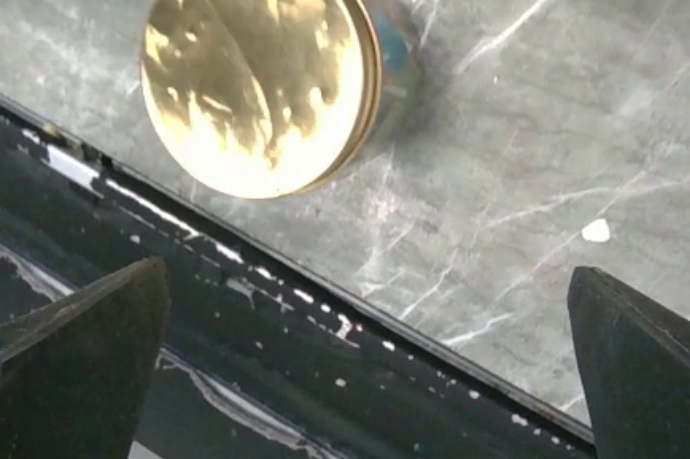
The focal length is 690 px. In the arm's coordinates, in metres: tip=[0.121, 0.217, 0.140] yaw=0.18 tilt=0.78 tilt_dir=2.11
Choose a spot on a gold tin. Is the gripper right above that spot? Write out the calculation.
Gold tin: pixel (277, 59)
Spot straight below the gripper: (490, 192)
Offset right in the picture ≈ -0.055 m
Offset up in the picture ≈ 0.051 m
Picture right, in the arm's axes = (cos(yaw), sin(yaw)) = (cos(0.18), sin(0.18)) = (0.984, 0.179)
Picture up, in the arm's axes = (-sin(yaw), cos(yaw)) = (-0.179, 0.984)
Move = offset right × picture right + offset up × picture up = -0.055 × (0.984, 0.179) + 0.051 × (-0.179, 0.984) = (-0.063, 0.040) m
Goal = tip + move = (0.121, 0.217) + (-0.063, 0.040) = (0.058, 0.257) m
Length of the move = √((-0.063)² + 0.040²) = 0.075 m
Lined up (within 0.02 m)? 0.075 ≥ 0.02, so no
